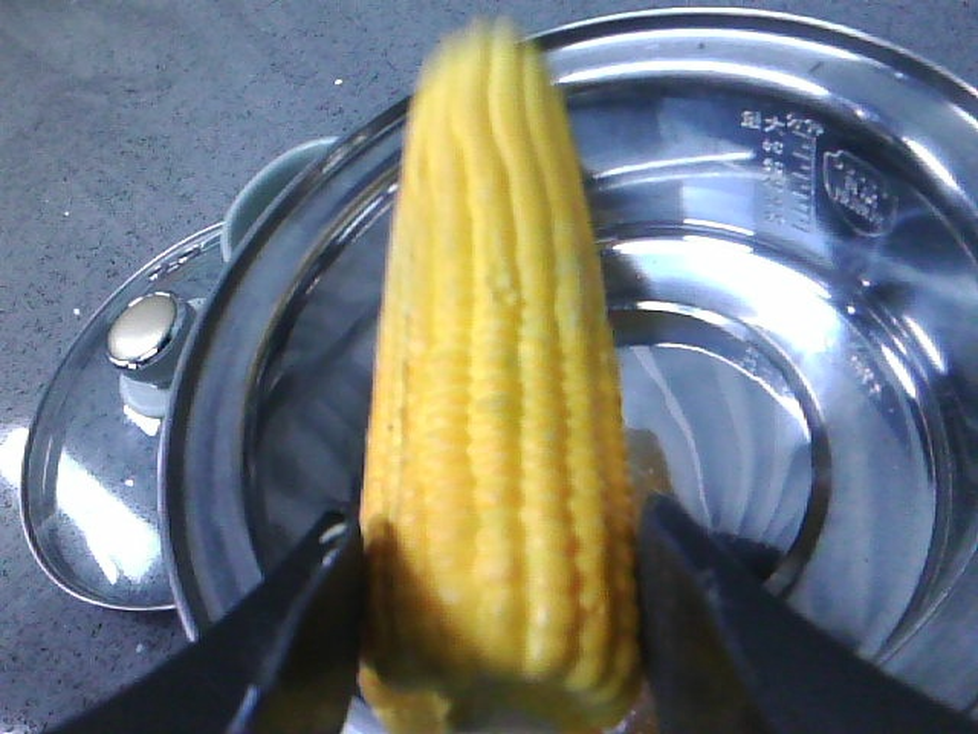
Query: A person stands opposite the camera, facing it. Is 'reach left from the corn' the right advice for getting the lid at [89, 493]?
[A] no [B] yes
Result: [A]
Query: If we keep only the pixel columns to the left of the corn's center, is the lid's center kept?
[A] yes [B] no
Result: [A]
Query: At a constant speed, which of the lid or the corn would the camera reach later if heading straight for it?
[A] the corn [B] the lid
Result: [B]
Query: Suppose a sound pulse were emitted from the camera. Which would it hit later, the corn or the lid?
[A] the corn [B] the lid
Result: [B]
